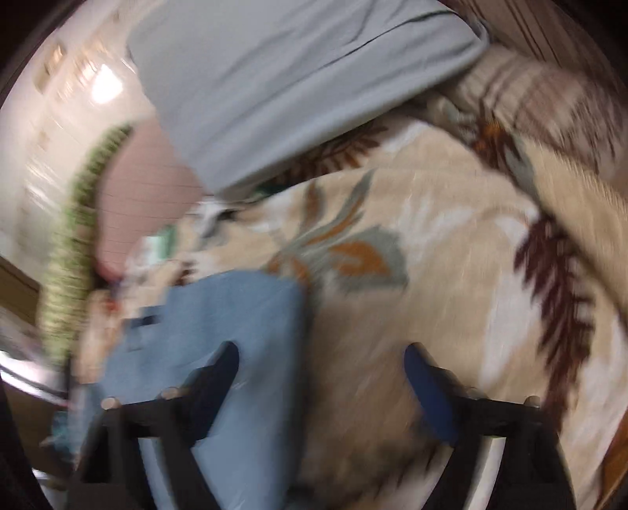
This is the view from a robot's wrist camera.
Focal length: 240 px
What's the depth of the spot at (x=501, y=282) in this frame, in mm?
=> About 126 mm.
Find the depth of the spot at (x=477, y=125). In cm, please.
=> About 16.0 cm.
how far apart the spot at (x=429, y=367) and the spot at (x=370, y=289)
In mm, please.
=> About 91 mm.
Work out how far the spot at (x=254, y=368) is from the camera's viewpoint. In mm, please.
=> About 177 mm.
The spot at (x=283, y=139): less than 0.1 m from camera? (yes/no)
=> No.
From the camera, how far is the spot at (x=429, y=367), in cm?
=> About 8.6 cm.
